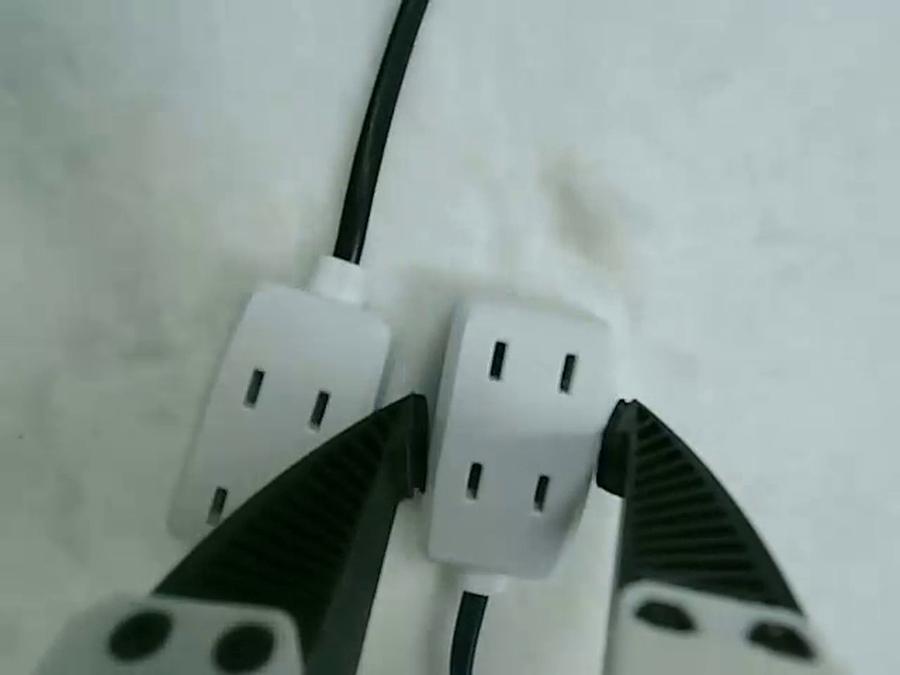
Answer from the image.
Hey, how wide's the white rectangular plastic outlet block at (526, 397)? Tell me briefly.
Roughly 2.9 cm.

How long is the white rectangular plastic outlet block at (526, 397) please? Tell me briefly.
Estimated 4.7 cm.

